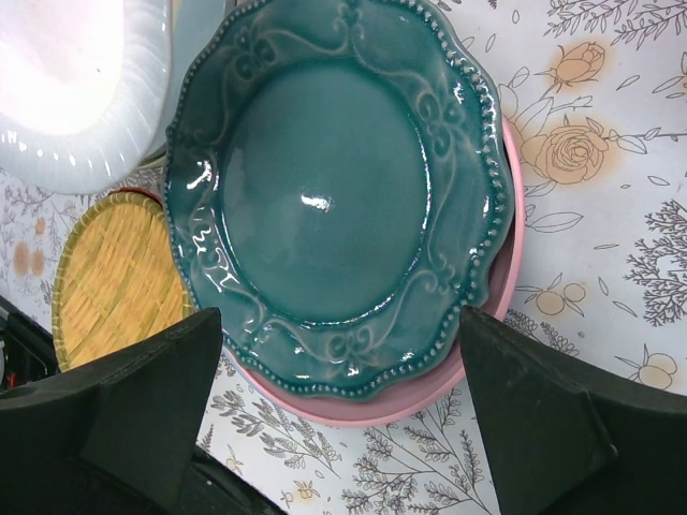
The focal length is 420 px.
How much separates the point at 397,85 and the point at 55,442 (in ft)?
0.57

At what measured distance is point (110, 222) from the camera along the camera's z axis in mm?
343

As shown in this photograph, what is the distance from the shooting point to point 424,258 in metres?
0.19

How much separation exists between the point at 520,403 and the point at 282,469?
0.696 ft

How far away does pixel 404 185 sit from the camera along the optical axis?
0.630 feet

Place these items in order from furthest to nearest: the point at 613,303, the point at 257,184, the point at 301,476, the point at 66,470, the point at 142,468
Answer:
the point at 301,476, the point at 257,184, the point at 613,303, the point at 142,468, the point at 66,470

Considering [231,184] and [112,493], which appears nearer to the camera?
[112,493]

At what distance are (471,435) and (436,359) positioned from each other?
0.06m

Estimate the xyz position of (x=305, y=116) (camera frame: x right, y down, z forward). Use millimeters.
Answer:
(-20, -75, 217)

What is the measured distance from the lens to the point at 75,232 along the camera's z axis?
14.11 inches

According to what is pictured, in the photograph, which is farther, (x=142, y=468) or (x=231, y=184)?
(x=231, y=184)

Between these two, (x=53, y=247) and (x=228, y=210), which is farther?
(x=53, y=247)

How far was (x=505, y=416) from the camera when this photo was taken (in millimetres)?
106

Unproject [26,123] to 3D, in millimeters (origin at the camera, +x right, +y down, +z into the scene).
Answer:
(-153, -66, 200)

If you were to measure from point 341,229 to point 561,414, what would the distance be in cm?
14.5

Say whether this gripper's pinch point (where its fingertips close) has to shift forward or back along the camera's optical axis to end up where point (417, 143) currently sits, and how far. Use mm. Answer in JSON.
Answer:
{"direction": "forward", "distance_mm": 37}

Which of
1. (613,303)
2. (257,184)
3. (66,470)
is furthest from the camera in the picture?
(257,184)

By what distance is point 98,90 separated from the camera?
0.615 feet

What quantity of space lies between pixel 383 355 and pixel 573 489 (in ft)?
0.41

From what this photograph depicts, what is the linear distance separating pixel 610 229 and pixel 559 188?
0.03 m

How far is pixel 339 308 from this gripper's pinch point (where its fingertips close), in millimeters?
68

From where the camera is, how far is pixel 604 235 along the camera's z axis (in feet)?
0.58

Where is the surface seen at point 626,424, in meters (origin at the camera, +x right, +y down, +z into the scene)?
(0.041, 0.024, 0.060)

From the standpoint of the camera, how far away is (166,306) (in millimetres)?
309

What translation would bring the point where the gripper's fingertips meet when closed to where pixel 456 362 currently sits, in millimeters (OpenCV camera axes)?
(49, 23, 27)

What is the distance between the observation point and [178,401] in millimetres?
109

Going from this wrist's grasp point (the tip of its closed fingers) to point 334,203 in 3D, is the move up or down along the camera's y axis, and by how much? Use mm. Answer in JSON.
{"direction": "up", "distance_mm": 48}
